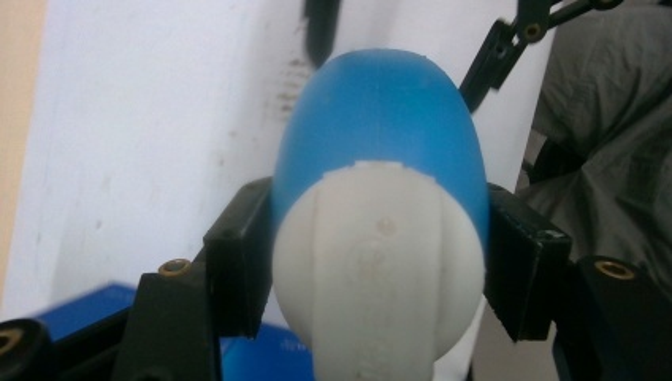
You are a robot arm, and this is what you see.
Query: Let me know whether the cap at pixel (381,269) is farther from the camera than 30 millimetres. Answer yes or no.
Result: Yes.
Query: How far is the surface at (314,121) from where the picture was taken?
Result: 83 millimetres.
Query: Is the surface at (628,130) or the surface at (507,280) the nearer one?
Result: The surface at (507,280).
